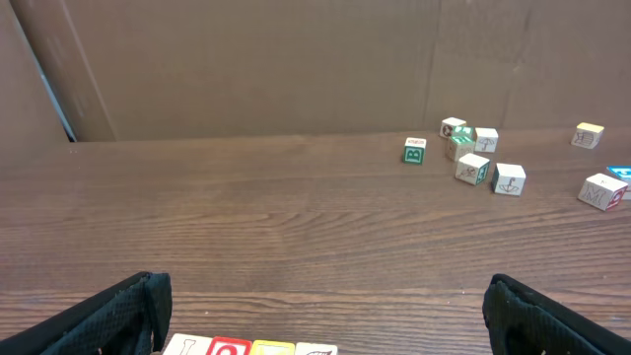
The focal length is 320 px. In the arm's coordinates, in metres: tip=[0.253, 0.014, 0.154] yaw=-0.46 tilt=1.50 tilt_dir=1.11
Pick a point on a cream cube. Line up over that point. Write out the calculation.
Cream cube: pixel (603, 188)
Spot straight below the gripper: below the picture
Gap right in the picture ≈ 0.328 m
Gap up in the picture ≈ 0.245 m
Picture right, in the arm's axes = (cos(yaw), sin(yaw)) = (cos(-0.46), sin(-0.46)) = (0.896, -0.444)
Picture up, in the arm's axes = (-sin(yaw), cos(yaw)) = (0.444, 0.896)
Move = gap right × picture right + gap up × picture up = 0.328 × (0.896, -0.444) + 0.245 × (0.444, 0.896) = (0.403, 0.074) m
Target = tip + move = (0.253, 0.014) + (0.403, 0.074) = (0.656, 0.088) m
Distance to move = √(0.403² + 0.074²) = 0.410 m
Lined up before moving (within 0.02 m)? 0.410 ≥ 0.02, so no
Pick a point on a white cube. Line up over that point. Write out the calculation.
White cube: pixel (509, 176)
Spot straight below the gripper: below the picture
Gap right in the picture ≈ 0.236 m
Gap up in the picture ≈ 0.279 m
Picture right, in the arm's axes = (cos(yaw), sin(yaw)) = (cos(-0.46), sin(-0.46)) = (0.896, -0.444)
Picture up, in the arm's axes = (-sin(yaw), cos(yaw)) = (0.444, 0.896)
Move = gap right × picture right + gap up × picture up = 0.236 × (0.896, -0.444) + 0.279 × (0.444, 0.896) = (0.335, 0.145) m
Target = tip + move = (0.253, 0.014) + (0.335, 0.145) = (0.588, 0.159) m
Distance to move = √(0.335² + 0.145²) = 0.365 m
Lined up before moving (within 0.02 m)? 0.365 ≥ 0.02, so no
